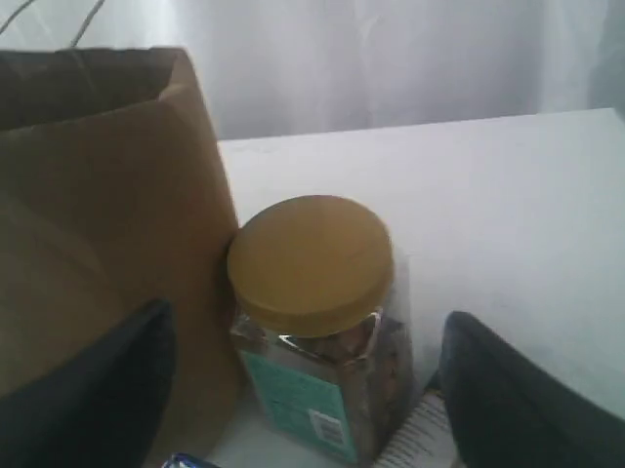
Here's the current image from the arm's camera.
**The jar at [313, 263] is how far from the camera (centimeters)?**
27.0 centimeters

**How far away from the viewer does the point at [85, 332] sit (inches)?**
10.5 inches

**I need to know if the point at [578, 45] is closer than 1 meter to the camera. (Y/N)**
Y

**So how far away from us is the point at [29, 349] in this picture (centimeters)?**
27.1 centimeters

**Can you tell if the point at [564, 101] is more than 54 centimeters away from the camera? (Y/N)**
Y

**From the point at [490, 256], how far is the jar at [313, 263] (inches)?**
10.4 inches

